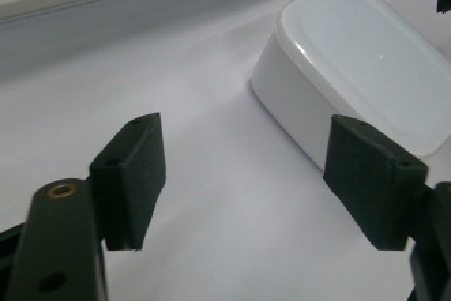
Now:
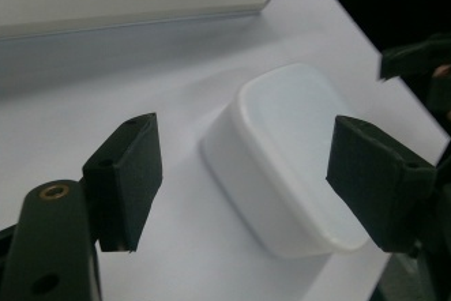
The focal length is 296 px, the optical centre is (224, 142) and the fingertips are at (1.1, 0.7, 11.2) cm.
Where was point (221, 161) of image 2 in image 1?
[271, 93]
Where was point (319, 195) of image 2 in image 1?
[386, 115]
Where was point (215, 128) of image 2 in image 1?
[262, 63]
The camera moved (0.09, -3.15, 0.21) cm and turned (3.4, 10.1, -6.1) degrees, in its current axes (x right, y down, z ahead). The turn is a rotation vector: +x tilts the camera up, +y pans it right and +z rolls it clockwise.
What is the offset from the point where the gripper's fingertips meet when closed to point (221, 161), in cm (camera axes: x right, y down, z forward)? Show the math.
In image 1: (271, 93)
Lens distortion: small
With the camera's turn undone = (271, 93) rotated by (-3.4, -10.1, 6.1) degrees = (222, 114)
Shift in y = 114 - 161 = -47 px
Pixels from centre = 114 - 142 = -28 px
Depth = (focal length * move down - pixels from centre * move ahead) / shift = (296 * (-3.15) - (-28) * 0.21) / (-47) = (-932.4 - (-5.88)) / (-47) = -926.52 / (-47) = 19.7 cm
Right of the camera = (x - centre x) * depth / focal length = (221 - 224) * 19.7 / 296 = -0.2 cm
Down from the camera = (y - centre y) * depth / focal length = (161 - 142) * 19.7 / 296 = 1.3 cm
Offset = (right, down, depth) - fingertips = (-0.2, 1.3, 19.7) - (1.1, 0.7, 11.2) = (-1.3, 0.6, 8.5) cm
Between the fingers? no
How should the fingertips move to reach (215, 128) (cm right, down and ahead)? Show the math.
In image 1: (262, 63)
Lens distortion: small
With the camera's turn undone = (262, 63) rotated by (-3.4, -10.1, 6.1) degrees = (217, 84)
Shift in y = 84 - 128 = -44 px
Pixels from centre = 84 - 142 = -58 px
Depth = (focal length * move down - pixels from centre * move ahead) / shift = (296 * (-3.15) - (-58) * 0.21) / (-44) = (-932.4 - (-12.18)) / (-44) = -920.22 / (-44) = 20.9 cm
Right of the camera = (x - centre x) * depth / focal length = (215 - 224) * 20.9 / 296 = -0.6 cm
Down from the camera = (y - centre y) * depth / focal length = (128 - 142) * 20.9 / 296 = -1.0 cm
Offset = (right, down, depth) - fingertips = (-0.6, -1.0, 20.9) - (1.1, 0.7, 11.2) = (-1.7, -1.7, 9.7) cm
Between the fingers? no
